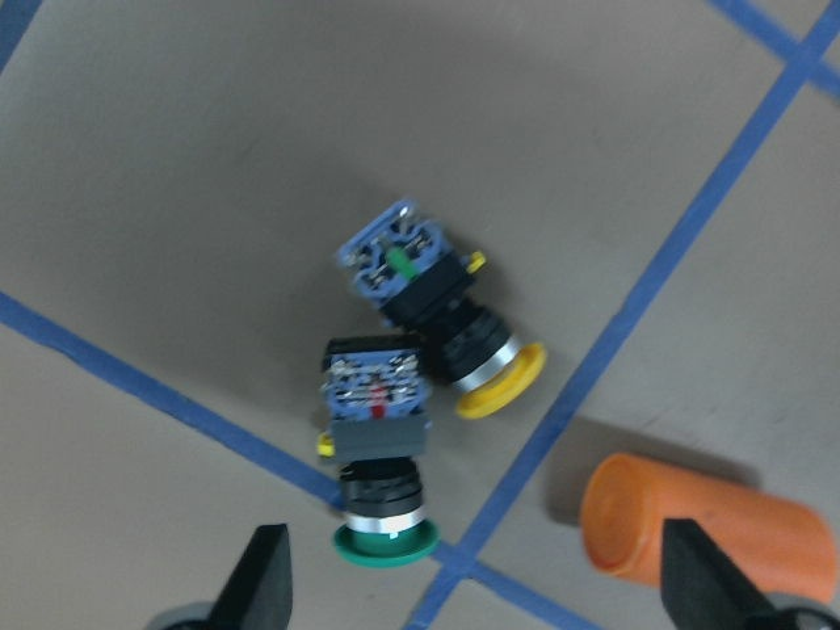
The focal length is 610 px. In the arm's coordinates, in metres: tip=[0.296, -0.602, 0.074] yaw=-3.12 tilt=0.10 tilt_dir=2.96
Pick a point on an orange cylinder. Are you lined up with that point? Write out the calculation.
Orange cylinder: pixel (775, 537)
Where the gripper would land: (435, 436)
Gap right in the picture ≈ 0.120 m
Gap up in the picture ≈ -0.034 m
Picture right, in the arm's axes = (cos(yaw), sin(yaw)) = (cos(-3.12), sin(-3.12)) = (-1.000, -0.022)
Picture up, in the arm's axes = (-sin(yaw), cos(yaw)) = (0.022, -1.000)
Move = gap right * picture right + gap up * picture up = 0.120 * (-1.000, -0.022) + (-0.034) * (0.022, -1.000) = (-0.121, 0.031) m
New position = tip + move = (0.296, -0.602) + (-0.121, 0.031) = (0.175, -0.571) m
Distance to move = sqrt((-0.121)^2 + 0.031^2) = 0.125 m
Lined up (within 0.02 m)? 0.125 >= 0.02, so no
